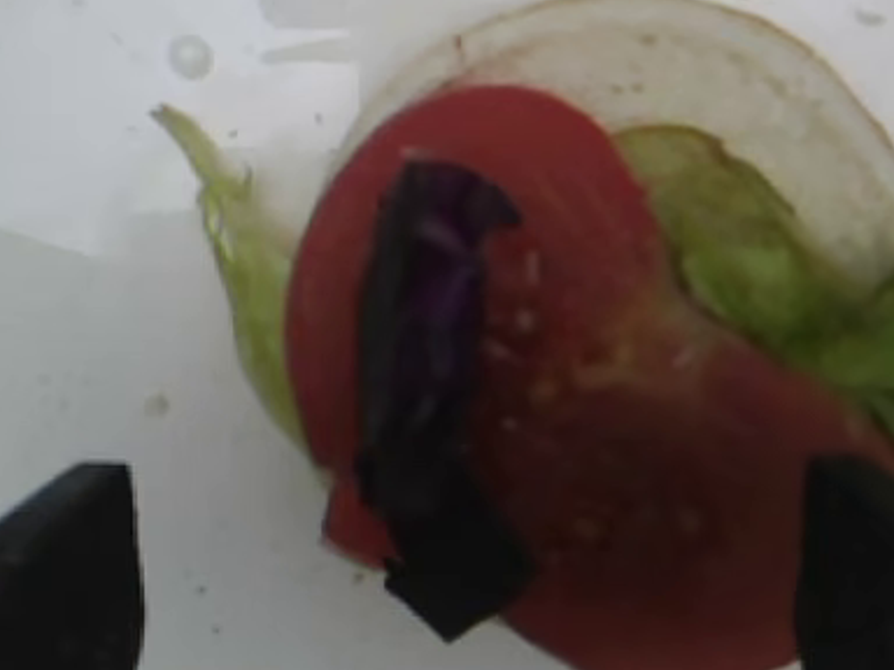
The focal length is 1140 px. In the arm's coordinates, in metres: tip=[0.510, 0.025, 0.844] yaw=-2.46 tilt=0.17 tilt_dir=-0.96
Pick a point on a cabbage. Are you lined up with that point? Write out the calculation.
Cabbage: pixel (431, 387)
Going straight down, the gripper lands at: (468, 473)
Error right in the picture ≈ -0.005 m
Error up in the picture ≈ 0.013 m
Picture right, in the arm's axes = (cos(yaw), sin(yaw)) = (cos(-2.46), sin(-2.46)) = (-0.777, -0.630)
Picture up, in the arm's axes = (-sin(yaw), cos(yaw)) = (0.630, -0.777)
Move = error right * picture right + error up * picture up = -0.005 * (-0.777, -0.630) + 0.013 * (0.630, -0.777) = (0.012, -0.007) m
Target = tip + move = (0.510, 0.025) + (0.012, -0.007) = (0.522, 0.018) m
Length of the move = sqrt(0.012^2 + (-0.007)^2) = 0.014 m
Lined up (within 0.02 m)? 0.014 < 0.02, so yes
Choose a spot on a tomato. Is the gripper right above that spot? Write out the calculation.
Tomato: pixel (590, 447)
Going straight down, the gripper lands at: (468, 473)
Error right in the picture ≈ 0.015 m
Error up in the picture ≈ 0.002 m
Picture right, in the arm's axes = (cos(yaw), sin(yaw)) = (cos(-2.46), sin(-2.46)) = (-0.777, -0.630)
Picture up, in the arm's axes = (-sin(yaw), cos(yaw)) = (0.630, -0.777)
Move = error right * picture right + error up * picture up = 0.015 * (-0.777, -0.630) + 0.002 * (0.630, -0.777) = (-0.010, -0.011) m
Target = tip + move = (0.510, 0.025) + (-0.010, -0.011) = (0.500, 0.014) m
Length of the move = sqrt((-0.010)^2 + (-0.011)^2) = 0.015 m
Lined up (within 0.02 m)? 0.015 < 0.02, so yes
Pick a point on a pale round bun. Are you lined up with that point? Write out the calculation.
Pale round bun: pixel (776, 122)
Going straight down, the gripper lands at: (468, 473)
Error right in the picture ≈ 0.040 m
Error up in the picture ≈ 0.041 m
Picture right, in the arm's axes = (cos(yaw), sin(yaw)) = (cos(-2.46), sin(-2.46)) = (-0.777, -0.630)
Picture up, in the arm's axes = (-sin(yaw), cos(yaw)) = (0.630, -0.777)
Move = error right * picture right + error up * picture up = 0.040 * (-0.777, -0.630) + 0.041 * (0.630, -0.777) = (-0.005, -0.057) m
Target = tip + move = (0.510, 0.025) + (-0.005, -0.057) = (0.505, -0.032) m
Length of the move = sqrt((-0.005)^2 + (-0.057)^2) = 0.057 m
Lined up (within 0.02 m)? 0.057 >= 0.02, so no
